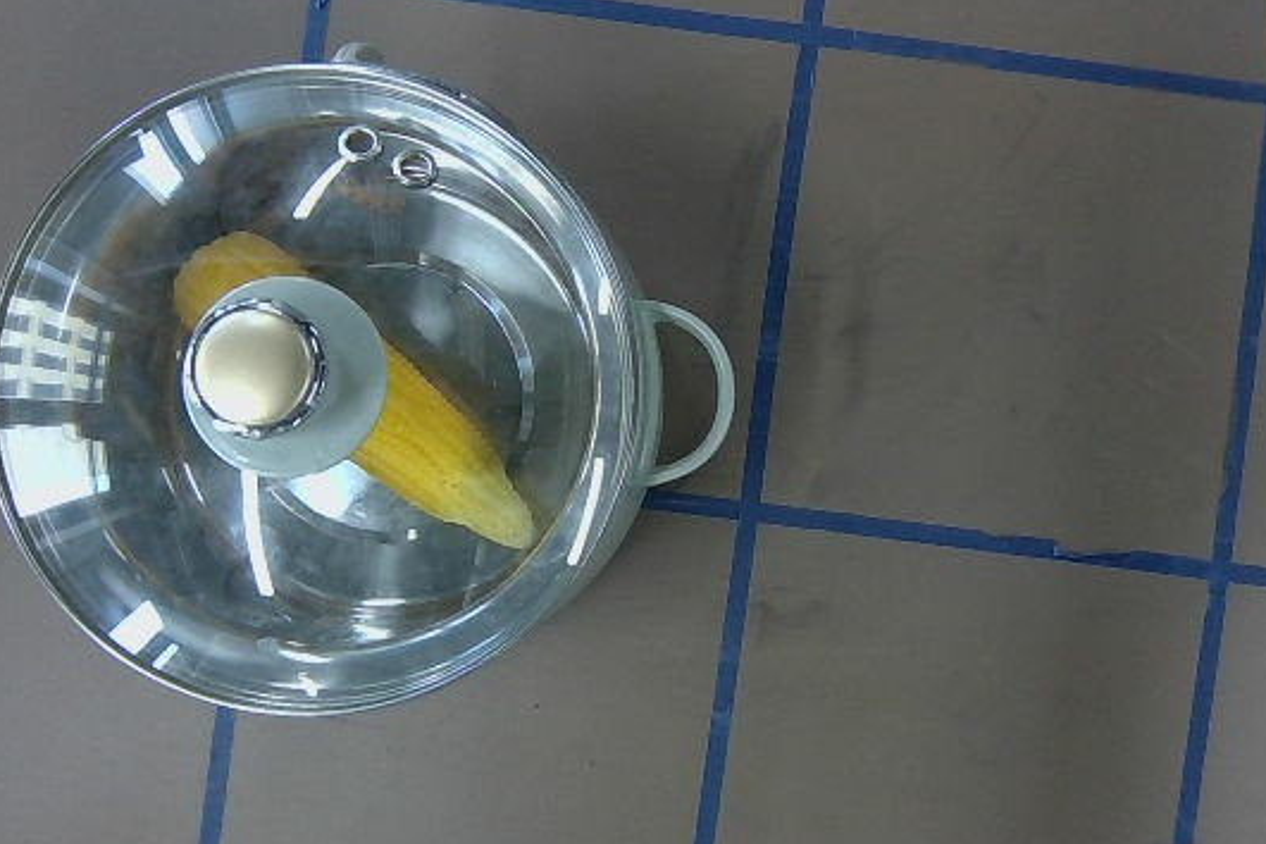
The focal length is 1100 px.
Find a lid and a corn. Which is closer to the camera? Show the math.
Lid: at (311, 296), depth ≈ 37.2 cm
Corn: at (427, 451), depth ≈ 45.4 cm
Depths: 37.2 < 45.4
Closer to the camera: lid
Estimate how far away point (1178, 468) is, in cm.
55.1
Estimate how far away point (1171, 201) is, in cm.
55.0
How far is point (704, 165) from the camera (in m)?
0.547
